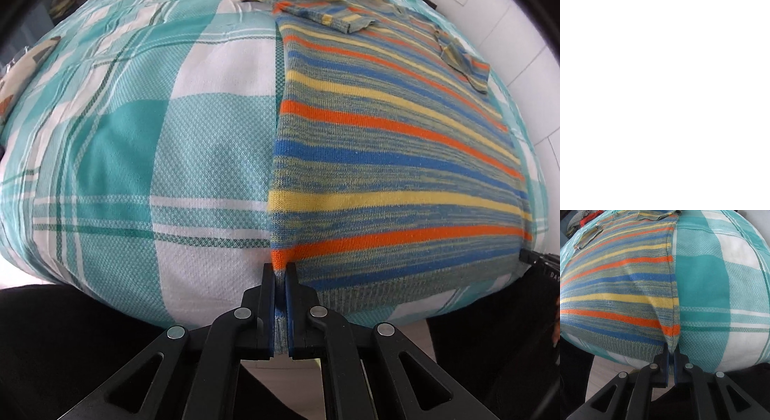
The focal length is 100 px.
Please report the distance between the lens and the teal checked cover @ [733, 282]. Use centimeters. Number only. 8.6
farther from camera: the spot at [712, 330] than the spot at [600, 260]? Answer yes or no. no
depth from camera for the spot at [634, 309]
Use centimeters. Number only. 10.5
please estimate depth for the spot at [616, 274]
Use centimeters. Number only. 11.3
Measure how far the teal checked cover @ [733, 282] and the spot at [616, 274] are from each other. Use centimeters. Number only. 14.4
